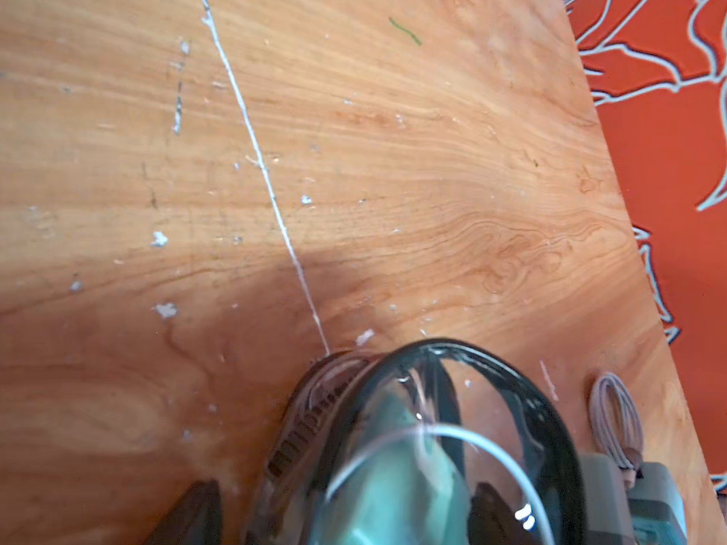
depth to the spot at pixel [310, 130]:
15cm
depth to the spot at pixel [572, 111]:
45cm
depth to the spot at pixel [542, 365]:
25cm
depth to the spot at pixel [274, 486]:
10cm
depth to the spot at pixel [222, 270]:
11cm
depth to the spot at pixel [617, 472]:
19cm
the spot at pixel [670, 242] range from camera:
57cm
